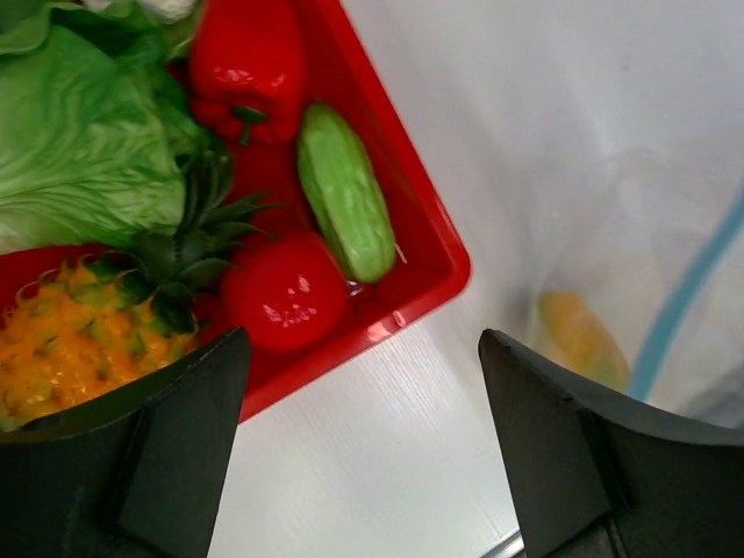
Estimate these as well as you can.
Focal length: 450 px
the location of the glossy red tomato at (285, 293) relative to the pineapple at (107, 320), in camera left/right, up/down, forward/back: 8 centimeters right, 1 centimeter up and 3 centimeters forward
Sliding the glossy red tomato at (285, 293) over to the green vegetable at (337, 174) would move it in the image in this vertical direction: up.
The green vegetable sits, compared with the pineapple, to the right in the photo.
